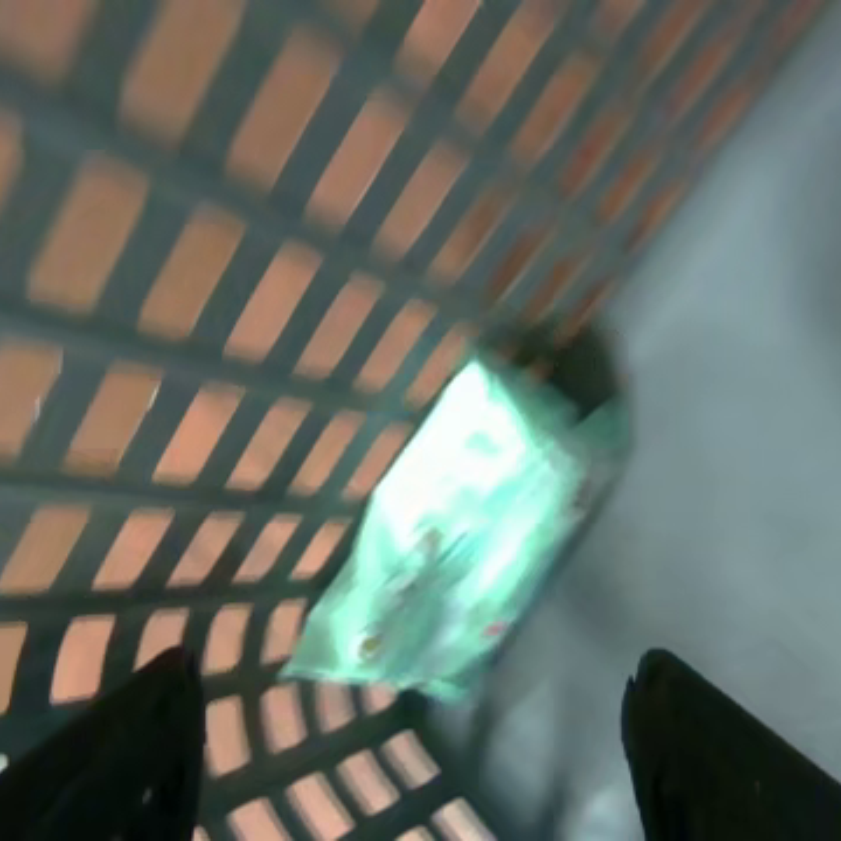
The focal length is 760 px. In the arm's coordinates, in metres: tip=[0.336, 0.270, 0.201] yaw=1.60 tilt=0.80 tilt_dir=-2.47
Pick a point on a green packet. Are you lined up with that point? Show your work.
Green packet: pixel (489, 487)
Going straight down, the gripper lands at: (693, 604)
Gap right in the picture ≈ -0.047 m
Gap up in the picture ≈ 0.035 m
Picture right, in the arm's axes = (cos(yaw), sin(yaw)) = (cos(1.60), sin(1.60)) = (-0.029, 1.000)
Picture up, in the arm's axes = (-sin(yaw), cos(yaw)) = (-1.000, -0.029)
Move = gap right * picture right + gap up * picture up = -0.047 * (-0.029, 1.000) + 0.035 * (-1.000, -0.029) = (-0.034, -0.048) m
Goal = tip + move = (0.336, 0.270) + (-0.034, -0.048) = (0.302, 0.222) m
Distance to move = sqrt((-0.034)^2 + (-0.048)^2) = 0.059 m
Lined up (within 0.02 m)? 0.059 >= 0.02, so no
